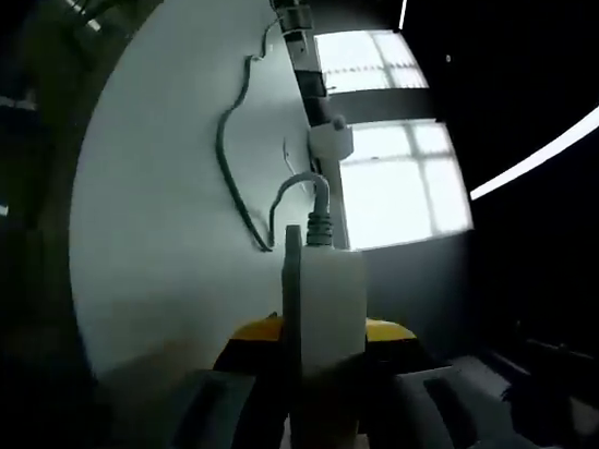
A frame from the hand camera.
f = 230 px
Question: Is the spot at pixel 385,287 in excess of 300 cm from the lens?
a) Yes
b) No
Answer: b

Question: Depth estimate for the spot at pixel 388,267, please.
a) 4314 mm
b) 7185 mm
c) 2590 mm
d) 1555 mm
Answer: c

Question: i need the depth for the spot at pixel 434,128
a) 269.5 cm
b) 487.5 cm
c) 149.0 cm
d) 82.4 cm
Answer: a

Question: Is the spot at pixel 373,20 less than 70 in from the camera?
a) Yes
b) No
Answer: b

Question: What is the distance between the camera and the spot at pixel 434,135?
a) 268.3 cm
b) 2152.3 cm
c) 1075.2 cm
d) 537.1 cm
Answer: a

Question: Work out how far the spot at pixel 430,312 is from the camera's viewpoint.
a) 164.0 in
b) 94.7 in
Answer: b

